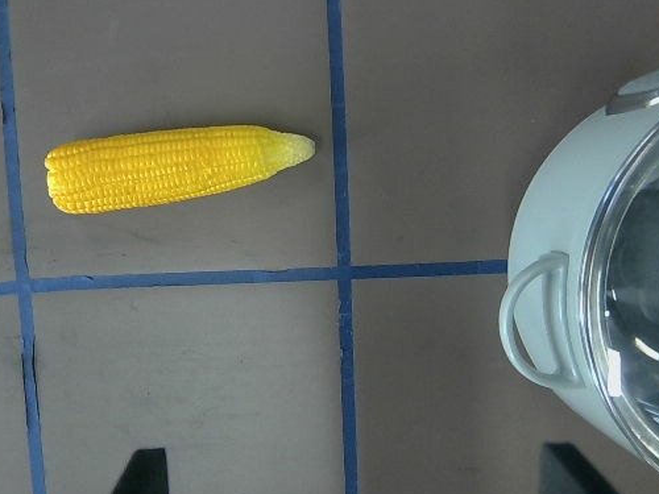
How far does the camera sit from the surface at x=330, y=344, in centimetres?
about 45.5 cm
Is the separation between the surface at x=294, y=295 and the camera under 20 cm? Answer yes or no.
no
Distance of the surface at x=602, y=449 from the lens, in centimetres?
about 46.3 cm
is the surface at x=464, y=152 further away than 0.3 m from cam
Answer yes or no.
yes
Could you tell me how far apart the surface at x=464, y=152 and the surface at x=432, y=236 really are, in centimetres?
about 6.5 cm
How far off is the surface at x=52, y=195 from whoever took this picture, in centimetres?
about 40.1 cm
